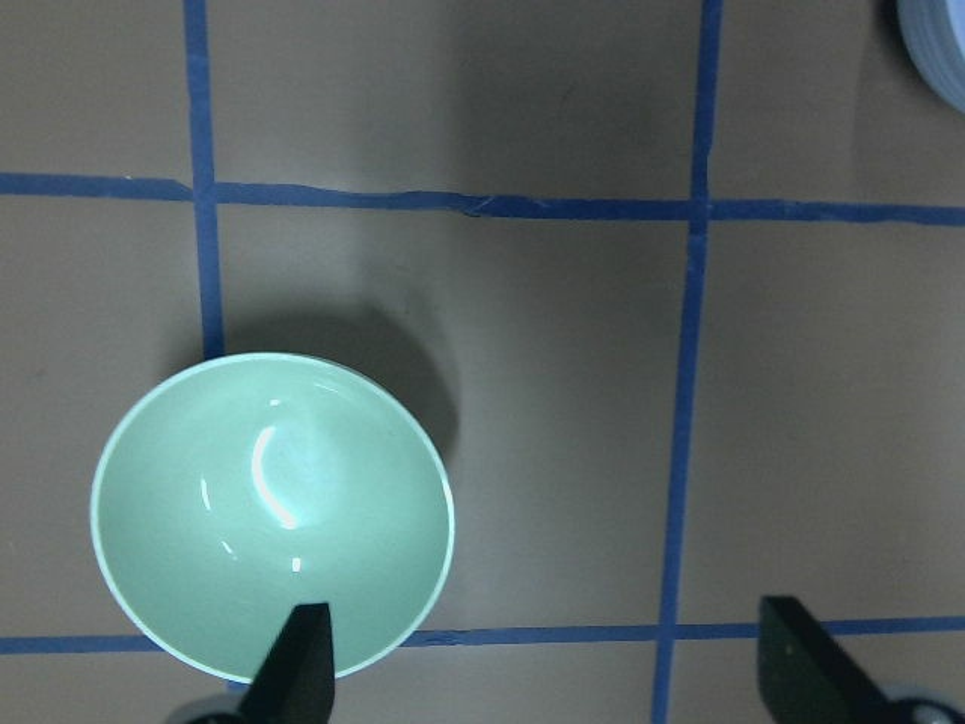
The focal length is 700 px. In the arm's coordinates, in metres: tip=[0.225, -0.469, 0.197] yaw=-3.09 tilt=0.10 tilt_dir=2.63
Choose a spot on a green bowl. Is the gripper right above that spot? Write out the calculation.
Green bowl: at (269, 483)
Where the gripper would land: (478, 409)
Offset right in the picture ≈ -0.109 m
Offset up in the picture ≈ -0.034 m
Picture right, in the arm's axes = (cos(yaw), sin(yaw)) = (cos(-3.09), sin(-3.09)) = (-0.999, -0.052)
Picture up, in the arm's axes = (-sin(yaw), cos(yaw)) = (0.052, -0.999)
Move = offset right * picture right + offset up * picture up = -0.109 * (-0.999, -0.052) + (-0.034) * (0.052, -0.999) = (0.107, 0.040) m
Target = tip + move = (0.225, -0.469) + (0.107, 0.040) = (0.332, -0.429) m
Distance to move = sqrt(0.107^2 + 0.040^2) = 0.114 m
Lined up (within 0.02 m)? 0.114 >= 0.02, so no
